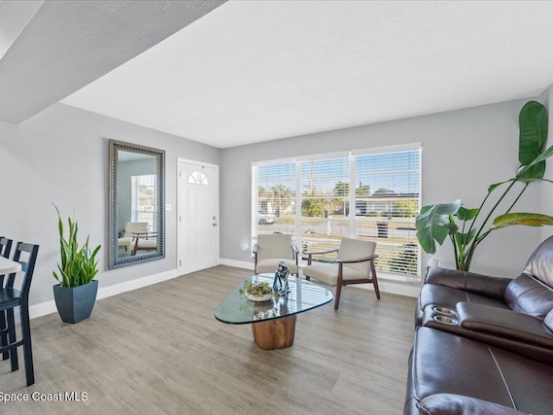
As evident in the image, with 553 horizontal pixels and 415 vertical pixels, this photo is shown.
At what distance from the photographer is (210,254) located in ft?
17.3

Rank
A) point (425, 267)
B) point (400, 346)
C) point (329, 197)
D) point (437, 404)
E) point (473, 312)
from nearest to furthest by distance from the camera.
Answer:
point (437, 404) < point (473, 312) < point (400, 346) < point (425, 267) < point (329, 197)

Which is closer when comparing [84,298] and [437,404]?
[437,404]

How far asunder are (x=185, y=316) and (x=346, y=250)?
2320mm

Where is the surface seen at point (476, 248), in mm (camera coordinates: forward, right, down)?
(3358, 2579, 527)

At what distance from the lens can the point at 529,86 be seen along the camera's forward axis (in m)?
2.82

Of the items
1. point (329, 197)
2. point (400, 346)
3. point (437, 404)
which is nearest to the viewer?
point (437, 404)

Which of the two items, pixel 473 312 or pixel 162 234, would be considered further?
pixel 162 234

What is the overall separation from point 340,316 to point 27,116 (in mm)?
3994

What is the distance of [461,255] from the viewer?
2.92m

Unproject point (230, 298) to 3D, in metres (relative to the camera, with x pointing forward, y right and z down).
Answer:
(2.33, -0.43, 0.85)

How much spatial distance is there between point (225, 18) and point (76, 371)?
287cm

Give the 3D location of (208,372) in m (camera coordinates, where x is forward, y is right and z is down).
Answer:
(1.93, -0.53, 1.28)

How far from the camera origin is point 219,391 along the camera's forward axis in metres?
1.74

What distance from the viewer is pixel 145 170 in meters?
3.99

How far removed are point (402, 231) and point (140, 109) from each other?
13.4 ft

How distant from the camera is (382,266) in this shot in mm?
3956

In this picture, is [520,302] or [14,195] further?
[14,195]

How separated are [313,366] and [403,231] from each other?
8.37 ft

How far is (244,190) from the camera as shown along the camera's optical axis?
5247 millimetres

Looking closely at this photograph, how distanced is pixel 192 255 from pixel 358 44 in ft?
14.0

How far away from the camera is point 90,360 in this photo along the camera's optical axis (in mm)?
2058

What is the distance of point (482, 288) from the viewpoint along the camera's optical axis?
227 centimetres
